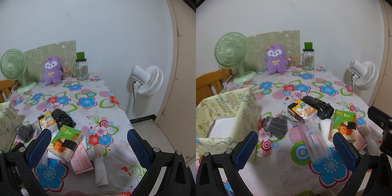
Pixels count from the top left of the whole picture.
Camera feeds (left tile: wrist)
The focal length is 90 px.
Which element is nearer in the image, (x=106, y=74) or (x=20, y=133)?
(x=20, y=133)

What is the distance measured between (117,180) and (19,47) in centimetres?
94.7

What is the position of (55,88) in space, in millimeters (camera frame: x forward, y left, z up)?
(507, 250, 58)

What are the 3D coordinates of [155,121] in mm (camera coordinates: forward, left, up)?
(1189, -883, -335)

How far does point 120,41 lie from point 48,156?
826mm

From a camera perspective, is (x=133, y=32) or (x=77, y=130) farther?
(x=133, y=32)

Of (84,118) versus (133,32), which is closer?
(84,118)

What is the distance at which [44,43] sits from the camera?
528 mm

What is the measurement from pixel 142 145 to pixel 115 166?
133mm

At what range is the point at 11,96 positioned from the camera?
17.88 inches

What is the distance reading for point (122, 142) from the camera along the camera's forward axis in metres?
0.216

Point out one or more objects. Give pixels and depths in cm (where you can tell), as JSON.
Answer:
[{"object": "rolled grey cloth", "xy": [25, 132], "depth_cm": 19.0}, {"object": "pink paper", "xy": [81, 160], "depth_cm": 15.5}, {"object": "door", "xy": [188, 90]}, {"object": "white floor fan", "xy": [146, 83], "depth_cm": 64.6}, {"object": "green booklet", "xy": [66, 140], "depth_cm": 16.4}]

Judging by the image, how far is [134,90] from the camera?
0.721 meters

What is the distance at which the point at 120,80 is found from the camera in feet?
2.702

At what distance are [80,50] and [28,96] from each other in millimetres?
486

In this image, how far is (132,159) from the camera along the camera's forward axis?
170mm

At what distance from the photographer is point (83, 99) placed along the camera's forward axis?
1.295 feet

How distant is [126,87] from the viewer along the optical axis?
0.872 metres
